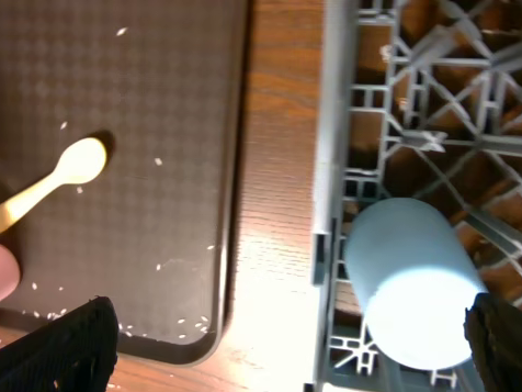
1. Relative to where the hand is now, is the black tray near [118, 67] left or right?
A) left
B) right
A
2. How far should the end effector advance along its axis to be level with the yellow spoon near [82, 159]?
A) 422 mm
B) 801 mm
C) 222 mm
C
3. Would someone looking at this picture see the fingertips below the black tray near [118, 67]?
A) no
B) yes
B
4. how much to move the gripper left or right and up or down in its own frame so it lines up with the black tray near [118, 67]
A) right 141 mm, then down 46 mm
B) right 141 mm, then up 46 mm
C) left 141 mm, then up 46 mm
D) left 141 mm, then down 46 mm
C
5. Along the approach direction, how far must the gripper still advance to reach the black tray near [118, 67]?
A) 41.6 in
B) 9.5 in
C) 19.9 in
B
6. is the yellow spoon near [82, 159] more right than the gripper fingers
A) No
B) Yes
A
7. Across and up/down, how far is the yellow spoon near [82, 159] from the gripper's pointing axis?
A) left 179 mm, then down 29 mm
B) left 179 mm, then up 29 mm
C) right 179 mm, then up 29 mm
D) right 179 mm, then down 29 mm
A
